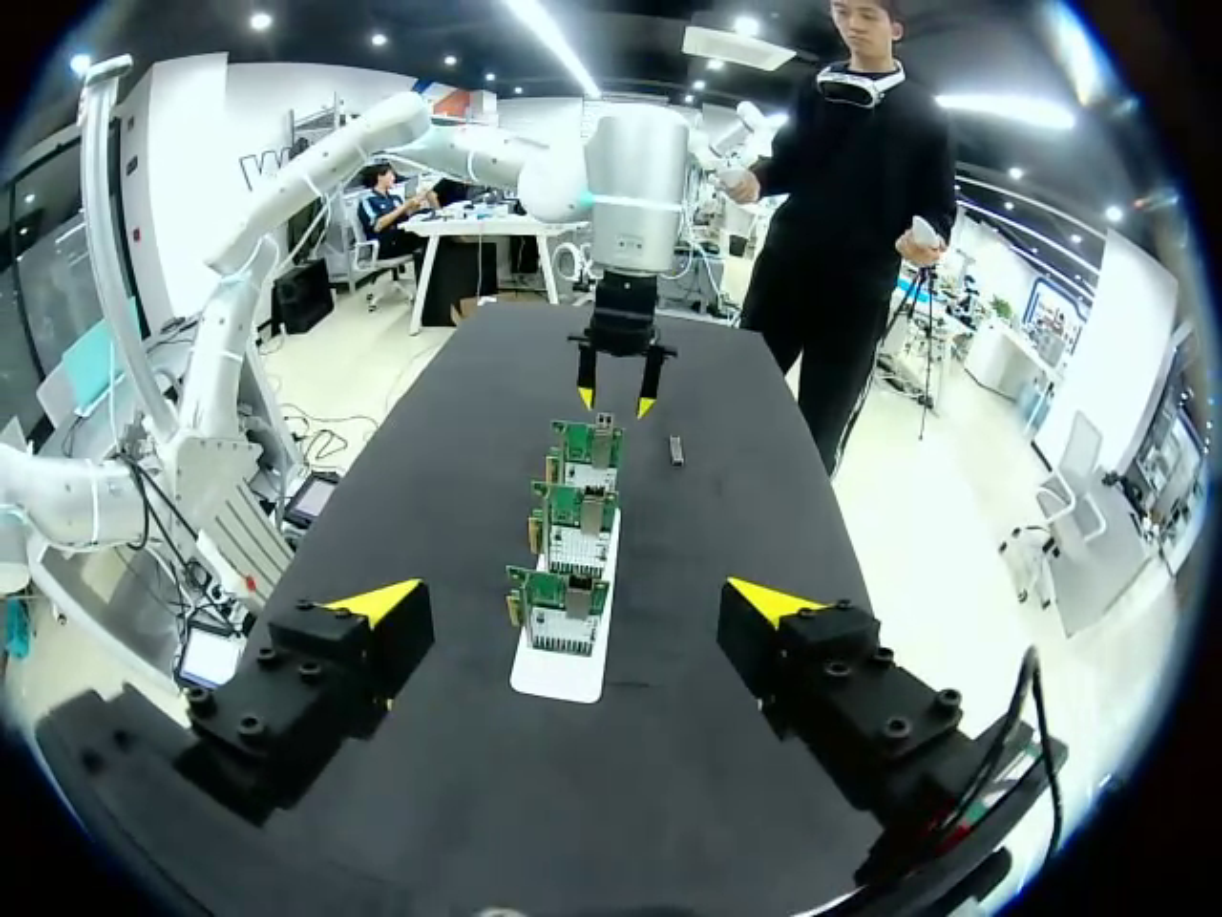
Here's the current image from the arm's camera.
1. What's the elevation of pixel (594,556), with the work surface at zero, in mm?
75 mm
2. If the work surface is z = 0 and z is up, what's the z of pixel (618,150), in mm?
370 mm
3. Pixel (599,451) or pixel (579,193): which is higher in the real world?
pixel (579,193)
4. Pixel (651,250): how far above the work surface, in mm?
265 mm
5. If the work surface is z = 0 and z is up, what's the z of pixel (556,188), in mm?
322 mm
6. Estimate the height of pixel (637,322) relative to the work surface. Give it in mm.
187 mm
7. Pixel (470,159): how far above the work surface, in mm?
361 mm
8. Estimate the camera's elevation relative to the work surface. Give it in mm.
365 mm
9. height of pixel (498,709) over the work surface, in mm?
0 mm
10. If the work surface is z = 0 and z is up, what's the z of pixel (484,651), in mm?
0 mm
